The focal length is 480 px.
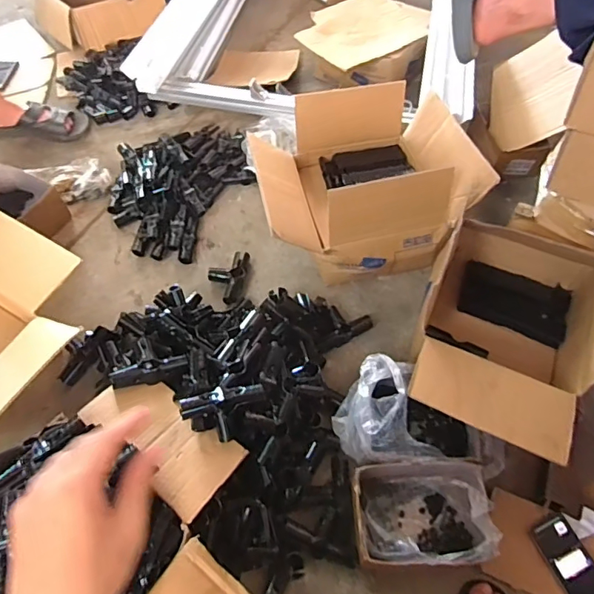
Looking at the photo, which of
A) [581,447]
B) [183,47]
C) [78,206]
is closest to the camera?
[581,447]

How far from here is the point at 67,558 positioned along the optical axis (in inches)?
12.03

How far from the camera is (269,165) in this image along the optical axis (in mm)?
1042

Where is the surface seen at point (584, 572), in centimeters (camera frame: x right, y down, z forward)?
(46.2, 44.5, 77.6)

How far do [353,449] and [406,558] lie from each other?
18.8cm

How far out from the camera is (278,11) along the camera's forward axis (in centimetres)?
186.3

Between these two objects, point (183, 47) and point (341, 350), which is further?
point (183, 47)

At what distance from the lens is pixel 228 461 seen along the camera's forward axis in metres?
0.755

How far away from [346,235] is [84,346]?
58.4 cm

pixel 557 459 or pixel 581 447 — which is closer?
pixel 557 459

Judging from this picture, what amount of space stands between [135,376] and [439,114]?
0.848 meters

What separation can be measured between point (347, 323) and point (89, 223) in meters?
0.692

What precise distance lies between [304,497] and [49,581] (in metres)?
0.557

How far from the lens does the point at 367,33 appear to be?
1.539 m

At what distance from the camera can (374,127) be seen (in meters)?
1.177

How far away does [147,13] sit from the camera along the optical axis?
1.637m

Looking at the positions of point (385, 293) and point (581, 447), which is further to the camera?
point (385, 293)

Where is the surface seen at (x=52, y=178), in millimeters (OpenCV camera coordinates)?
(-665, -321, 1309)

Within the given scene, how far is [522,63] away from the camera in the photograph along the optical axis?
1.327m

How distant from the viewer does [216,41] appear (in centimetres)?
153.9

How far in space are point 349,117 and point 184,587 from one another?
1005 mm

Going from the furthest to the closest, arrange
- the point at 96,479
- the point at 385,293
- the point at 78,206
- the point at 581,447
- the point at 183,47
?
the point at 183,47
the point at 78,206
the point at 385,293
the point at 581,447
the point at 96,479

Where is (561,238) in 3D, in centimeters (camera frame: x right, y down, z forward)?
(53.3, -11.7, 97.3)
